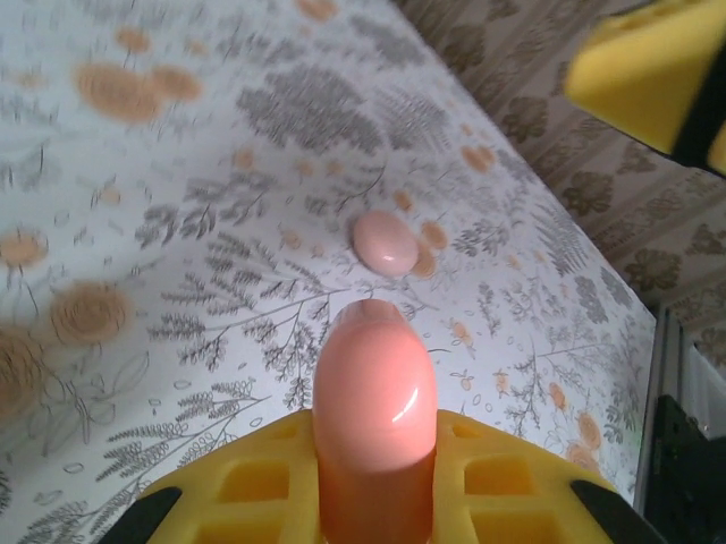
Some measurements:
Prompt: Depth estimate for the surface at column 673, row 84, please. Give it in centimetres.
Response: Close to 15.8 cm.

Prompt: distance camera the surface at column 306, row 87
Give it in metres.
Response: That's 0.378 m.

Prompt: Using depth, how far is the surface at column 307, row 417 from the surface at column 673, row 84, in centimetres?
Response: Just about 17.2 cm.

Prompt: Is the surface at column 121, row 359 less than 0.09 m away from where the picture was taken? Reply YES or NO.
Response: NO.

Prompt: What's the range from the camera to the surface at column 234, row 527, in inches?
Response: 2.1 in or so.

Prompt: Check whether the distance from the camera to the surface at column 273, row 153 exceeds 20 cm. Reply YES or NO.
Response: YES.

